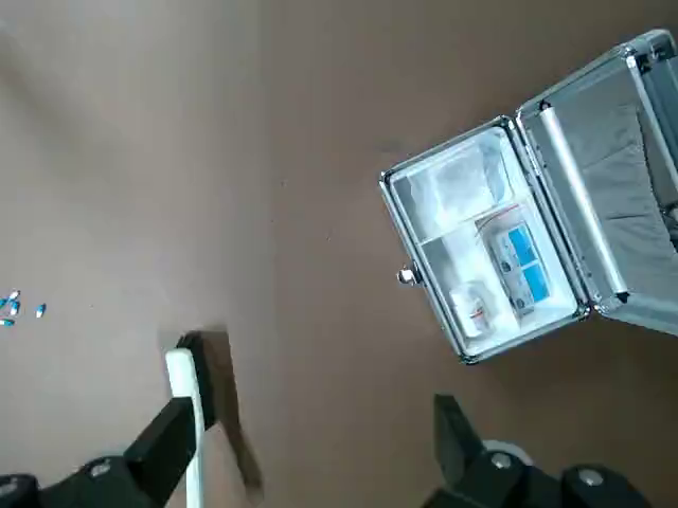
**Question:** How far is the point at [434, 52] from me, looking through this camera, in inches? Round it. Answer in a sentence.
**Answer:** From where the picture was taken, the point at [434, 52] is about 22 in away.

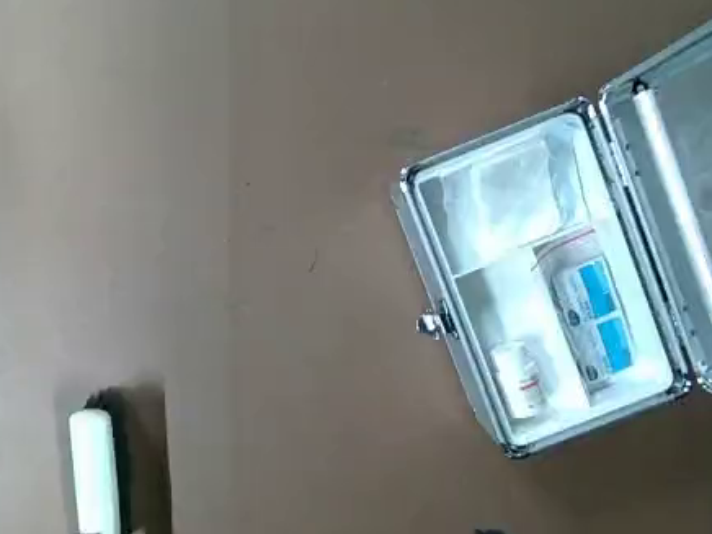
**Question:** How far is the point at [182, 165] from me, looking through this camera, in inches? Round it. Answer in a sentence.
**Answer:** From where the picture was taken, the point at [182, 165] is about 24 in away.

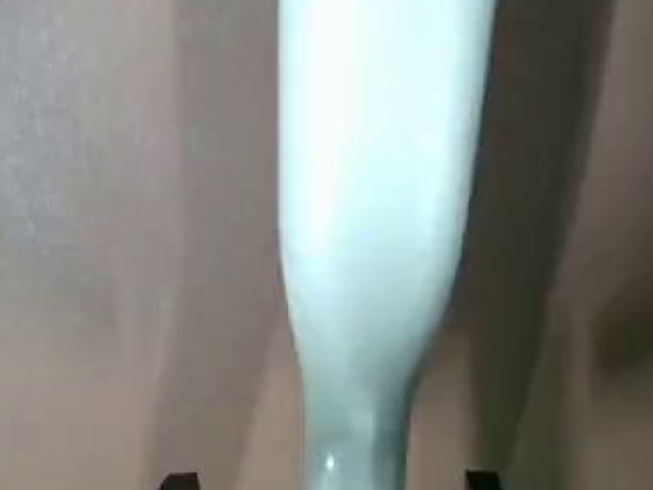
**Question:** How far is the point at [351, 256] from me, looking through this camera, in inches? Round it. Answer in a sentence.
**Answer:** From where the picture was taken, the point at [351, 256] is about 5 in away.

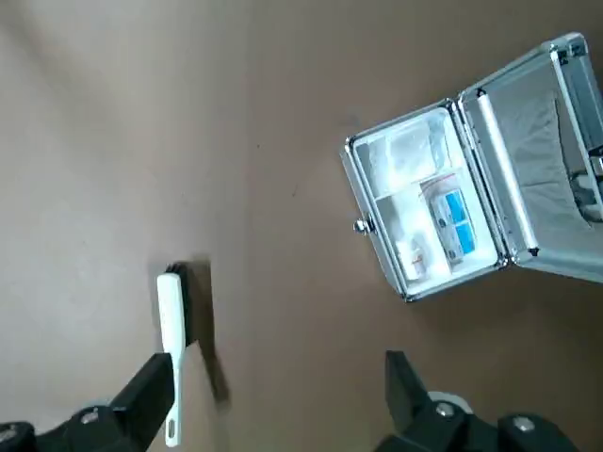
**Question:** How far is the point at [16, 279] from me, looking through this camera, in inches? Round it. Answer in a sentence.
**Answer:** From where the picture was taken, the point at [16, 279] is about 25 in away.

